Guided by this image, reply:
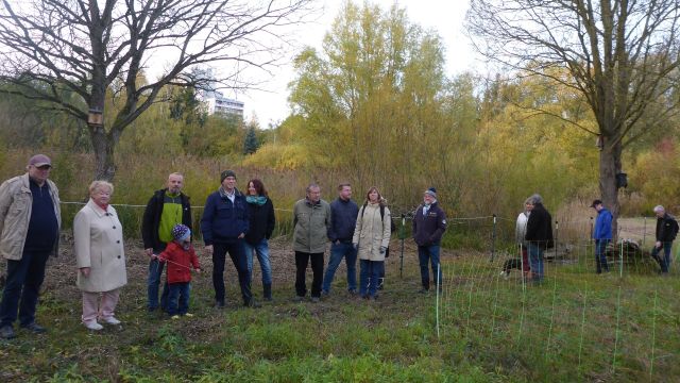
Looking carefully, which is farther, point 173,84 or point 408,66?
point 408,66

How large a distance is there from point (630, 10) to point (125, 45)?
34.3 feet

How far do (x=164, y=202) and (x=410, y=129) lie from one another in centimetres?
994

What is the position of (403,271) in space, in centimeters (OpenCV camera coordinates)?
(114, 145, 994)

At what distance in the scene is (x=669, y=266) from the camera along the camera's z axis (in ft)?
37.4

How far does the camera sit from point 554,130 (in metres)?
25.9

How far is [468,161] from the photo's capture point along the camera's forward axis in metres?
15.3

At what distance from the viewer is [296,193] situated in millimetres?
14211

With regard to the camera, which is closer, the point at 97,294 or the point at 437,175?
the point at 97,294

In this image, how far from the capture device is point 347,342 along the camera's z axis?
5.07m

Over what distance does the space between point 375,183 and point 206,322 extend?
378 inches

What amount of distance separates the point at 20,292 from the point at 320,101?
20.6 m

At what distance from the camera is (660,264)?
10922 millimetres

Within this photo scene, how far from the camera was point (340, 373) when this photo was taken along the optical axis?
418 centimetres

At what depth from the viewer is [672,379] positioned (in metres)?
4.74

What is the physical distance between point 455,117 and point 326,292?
9.45 m

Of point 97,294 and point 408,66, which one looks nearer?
point 97,294

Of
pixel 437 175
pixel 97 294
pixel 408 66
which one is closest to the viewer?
pixel 97 294

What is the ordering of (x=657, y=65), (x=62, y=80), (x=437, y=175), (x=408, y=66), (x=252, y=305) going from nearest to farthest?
(x=252, y=305), (x=62, y=80), (x=657, y=65), (x=437, y=175), (x=408, y=66)

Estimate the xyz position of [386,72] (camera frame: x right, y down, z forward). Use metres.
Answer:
(2.07, -5.31, 24.59)

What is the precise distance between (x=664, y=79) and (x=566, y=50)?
215 centimetres

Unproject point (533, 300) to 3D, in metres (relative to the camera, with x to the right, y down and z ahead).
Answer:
(2.57, 1.44, 7.26)

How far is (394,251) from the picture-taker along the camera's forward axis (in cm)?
1304
